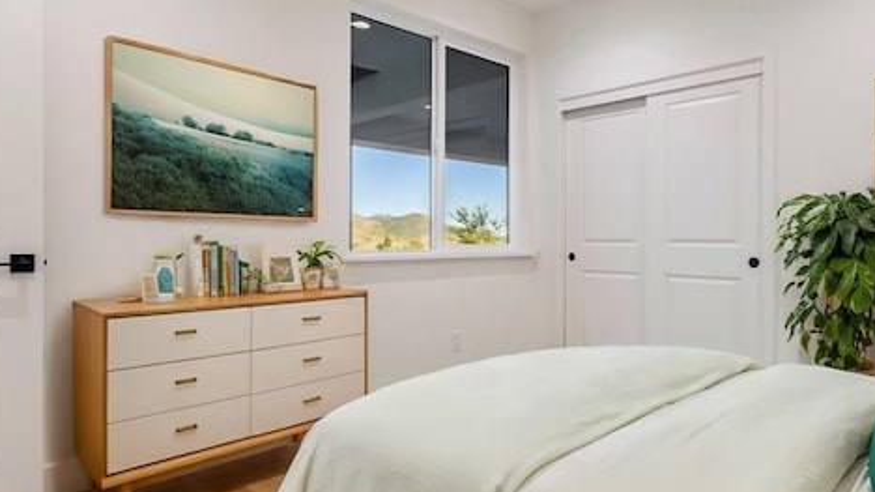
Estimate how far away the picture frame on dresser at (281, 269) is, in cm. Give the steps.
Edges: (279, 247), (279, 291)
Actual size ≈ 22.0 cm
Size in pixels = 291 − 247 = 44 px
Focal length ≈ 580 px
Depth = focal length × actual size ÷ size in pixels = 580 × 22.0 ÷ 44 = 290.0 cm
